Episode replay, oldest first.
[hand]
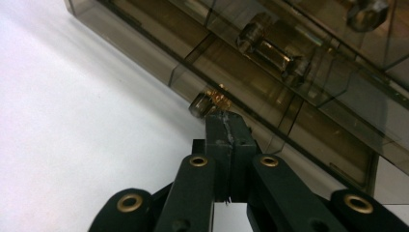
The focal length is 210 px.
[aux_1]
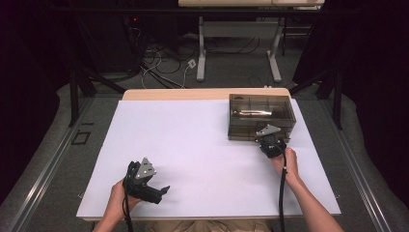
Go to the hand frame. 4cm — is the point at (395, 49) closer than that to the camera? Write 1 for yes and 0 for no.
0
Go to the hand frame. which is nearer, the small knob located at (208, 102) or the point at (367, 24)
the point at (367, 24)
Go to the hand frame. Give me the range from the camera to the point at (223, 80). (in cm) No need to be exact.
about 14cm
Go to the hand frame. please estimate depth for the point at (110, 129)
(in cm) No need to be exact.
about 11cm
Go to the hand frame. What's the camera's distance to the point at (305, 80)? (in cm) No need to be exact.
about 10cm
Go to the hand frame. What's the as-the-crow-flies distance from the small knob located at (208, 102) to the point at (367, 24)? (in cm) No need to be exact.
about 8cm
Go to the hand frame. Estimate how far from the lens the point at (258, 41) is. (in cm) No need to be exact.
about 9cm
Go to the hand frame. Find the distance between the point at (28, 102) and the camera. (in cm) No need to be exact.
about 11cm
